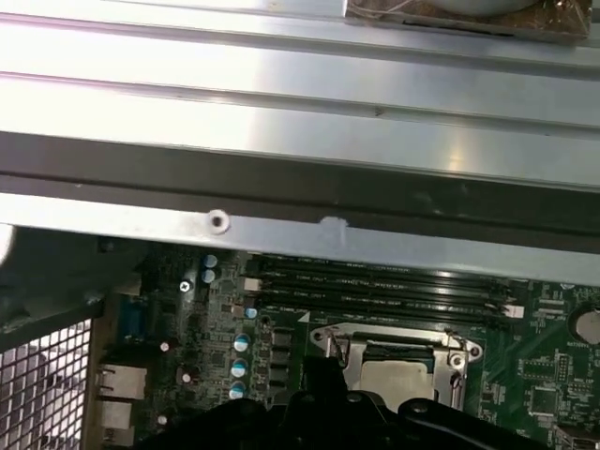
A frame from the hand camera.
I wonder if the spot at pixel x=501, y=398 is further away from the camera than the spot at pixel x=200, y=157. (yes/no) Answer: Yes
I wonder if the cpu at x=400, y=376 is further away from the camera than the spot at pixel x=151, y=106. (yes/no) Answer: No
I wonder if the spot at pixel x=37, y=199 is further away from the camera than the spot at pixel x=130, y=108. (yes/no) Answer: No
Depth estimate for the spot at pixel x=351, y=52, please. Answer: 249 mm
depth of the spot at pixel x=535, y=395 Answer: 221 mm
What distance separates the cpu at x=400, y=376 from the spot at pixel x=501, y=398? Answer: 66 mm
